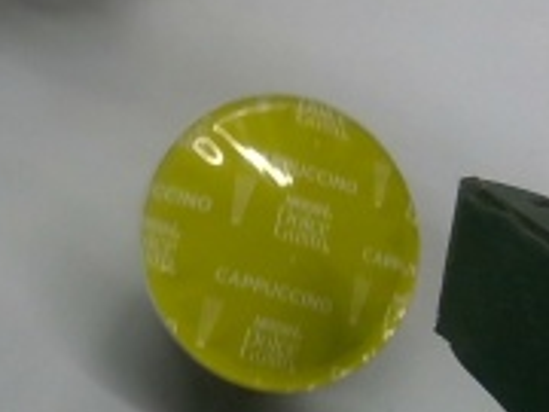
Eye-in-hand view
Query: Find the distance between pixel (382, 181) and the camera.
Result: 133 mm.
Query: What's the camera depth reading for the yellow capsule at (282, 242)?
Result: 124 mm.
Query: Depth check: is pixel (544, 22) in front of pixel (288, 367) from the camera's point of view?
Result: No.
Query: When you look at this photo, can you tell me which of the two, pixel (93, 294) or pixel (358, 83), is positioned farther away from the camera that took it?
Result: Pixel (358, 83).
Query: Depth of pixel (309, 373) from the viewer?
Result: 124 mm.
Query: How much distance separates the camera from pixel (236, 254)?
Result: 121 mm.
